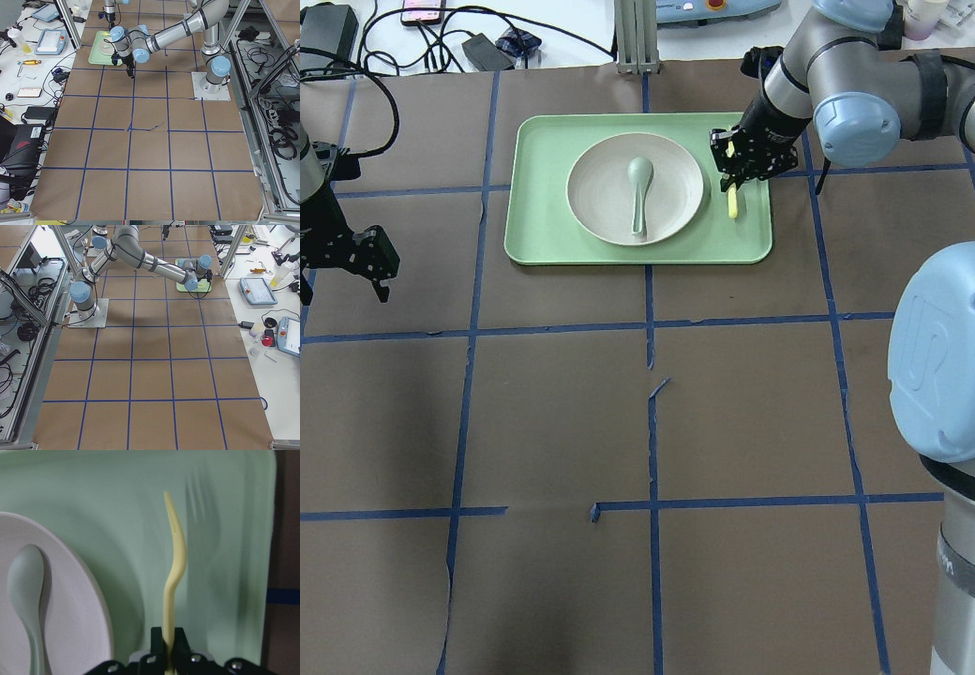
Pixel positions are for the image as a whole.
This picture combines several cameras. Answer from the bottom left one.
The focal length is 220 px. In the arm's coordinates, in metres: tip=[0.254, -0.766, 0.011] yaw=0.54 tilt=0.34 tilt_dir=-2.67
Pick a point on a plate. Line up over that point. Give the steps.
Plate: pixel (71, 605)
Spot straight below the gripper: (169, 638)
Offset right in the image: about -0.084 m
Offset up in the image: about 0.021 m
Image right, in the arm's axes = (cos(yaw), sin(yaw)) = (cos(0.54), sin(0.54)) = (0.858, 0.514)
Image up, in the arm's axes = (-sin(yaw), cos(yaw)) = (-0.514, 0.858)
Move = offset right * image right + offset up * image up = -0.084 * (0.858, 0.514) + 0.021 * (-0.514, 0.858) = (-0.083, -0.025) m
Goal = tip + move = (0.254, -0.766) + (-0.083, -0.025) = (0.171, -0.791) m
Length of the move = sqrt((-0.083)^2 + (-0.025)^2) = 0.087 m
Lined up to begin with (within 0.02 m)? 0.087 >= 0.02, so no
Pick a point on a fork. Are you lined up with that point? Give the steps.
Fork: pixel (174, 568)
Spot straight below the gripper: (169, 638)
Offset right in the image: about 0.008 m
Offset up in the image: about 0.056 m
Image right, in the arm's axes = (cos(yaw), sin(yaw)) = (cos(0.54), sin(0.54)) = (0.858, 0.514)
Image up, in the arm's axes = (-sin(yaw), cos(yaw)) = (-0.514, 0.858)
Move = offset right * image right + offset up * image up = 0.008 * (0.858, 0.514) + 0.056 * (-0.514, 0.858) = (-0.022, 0.052) m
Goal = tip + move = (0.254, -0.766) + (-0.022, 0.052) = (0.232, -0.714) m
Length of the move = sqrt((-0.022)^2 + 0.052^2) = 0.056 m
Lined up (within 0.02 m)? 0.056 >= 0.02, so no
